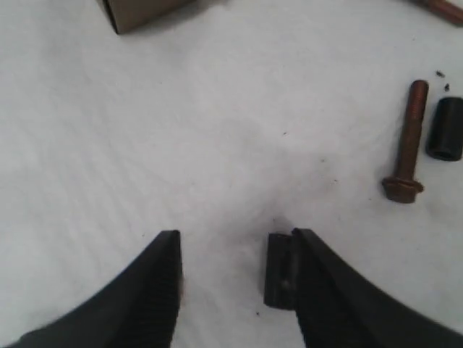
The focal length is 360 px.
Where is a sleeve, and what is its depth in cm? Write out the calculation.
Pixel: (278, 267)
Opposite edges: (278, 233), (278, 308)
Span in pixels = 308 − 233 = 75 px
Actual span ≈ 3.5 cm
Distance from the camera = focal length × actual span / span in pixels = 360 × 3.5 / 75 = 16.8 cm
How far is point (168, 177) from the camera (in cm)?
19.5
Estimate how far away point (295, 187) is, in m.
0.204
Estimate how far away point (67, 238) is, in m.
0.182
